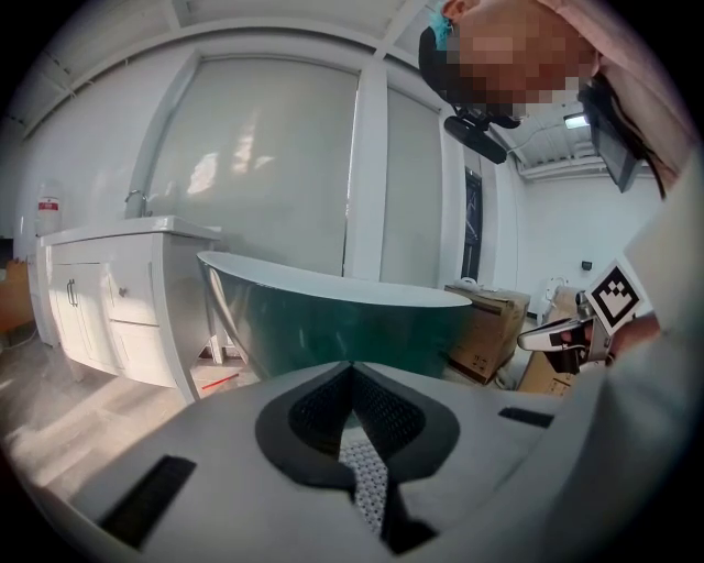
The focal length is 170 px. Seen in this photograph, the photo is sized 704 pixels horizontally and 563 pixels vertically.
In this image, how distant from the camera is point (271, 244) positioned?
105.2 cm

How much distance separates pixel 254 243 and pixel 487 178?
2.883 meters

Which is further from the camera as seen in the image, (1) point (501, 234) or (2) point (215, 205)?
(1) point (501, 234)

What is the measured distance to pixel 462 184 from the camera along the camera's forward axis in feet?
4.484

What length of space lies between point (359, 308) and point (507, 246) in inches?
107.34

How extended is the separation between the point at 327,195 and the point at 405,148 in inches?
36.61

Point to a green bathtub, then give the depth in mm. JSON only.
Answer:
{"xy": [331, 320], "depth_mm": 342}

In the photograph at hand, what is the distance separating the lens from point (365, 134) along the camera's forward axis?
103.0cm

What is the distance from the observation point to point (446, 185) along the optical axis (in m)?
1.490

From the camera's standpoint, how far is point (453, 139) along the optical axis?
1326 mm

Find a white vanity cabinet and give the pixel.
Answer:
(111, 298)

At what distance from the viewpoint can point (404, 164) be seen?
131.0 cm

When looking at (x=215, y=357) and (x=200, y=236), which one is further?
(x=215, y=357)

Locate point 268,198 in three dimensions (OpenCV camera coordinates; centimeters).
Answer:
(-57.2, -56.8, 99.3)

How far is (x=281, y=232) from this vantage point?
106.3 cm

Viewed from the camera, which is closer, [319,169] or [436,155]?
[319,169]

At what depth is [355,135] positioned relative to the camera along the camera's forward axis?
1.103 m

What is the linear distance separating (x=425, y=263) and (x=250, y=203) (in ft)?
5.063

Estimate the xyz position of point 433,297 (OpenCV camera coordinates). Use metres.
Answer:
(0.538, 0.102, 1.055)
